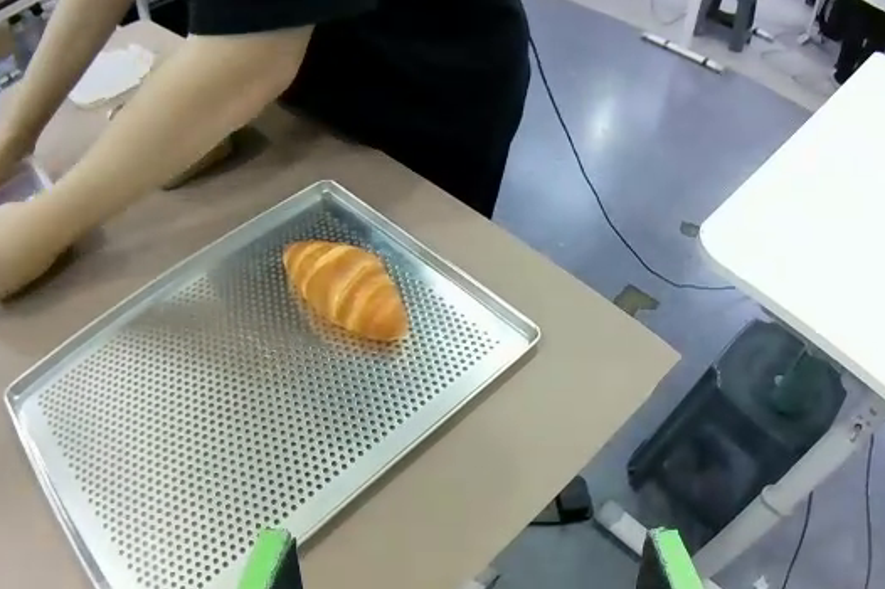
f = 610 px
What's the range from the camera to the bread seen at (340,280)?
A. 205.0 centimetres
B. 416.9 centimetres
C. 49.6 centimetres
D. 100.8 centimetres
C

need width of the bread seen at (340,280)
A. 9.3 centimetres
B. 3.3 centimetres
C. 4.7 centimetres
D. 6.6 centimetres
D

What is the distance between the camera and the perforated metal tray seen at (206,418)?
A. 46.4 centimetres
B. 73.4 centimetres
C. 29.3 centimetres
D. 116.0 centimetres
A

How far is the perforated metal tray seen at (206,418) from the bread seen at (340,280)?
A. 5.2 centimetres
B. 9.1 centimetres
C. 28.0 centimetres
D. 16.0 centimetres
D

